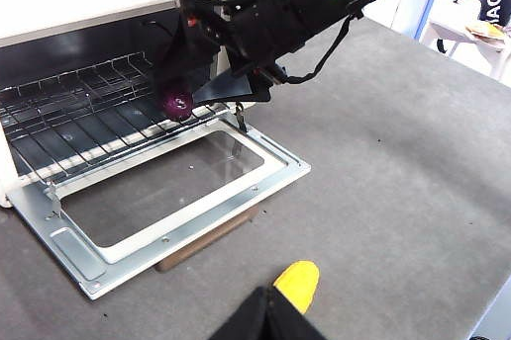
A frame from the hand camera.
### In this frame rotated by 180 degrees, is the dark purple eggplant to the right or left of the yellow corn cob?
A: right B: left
A

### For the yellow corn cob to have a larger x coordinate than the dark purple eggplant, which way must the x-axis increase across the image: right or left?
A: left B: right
B

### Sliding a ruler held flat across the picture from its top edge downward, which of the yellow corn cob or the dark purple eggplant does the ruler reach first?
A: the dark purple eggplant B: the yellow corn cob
A

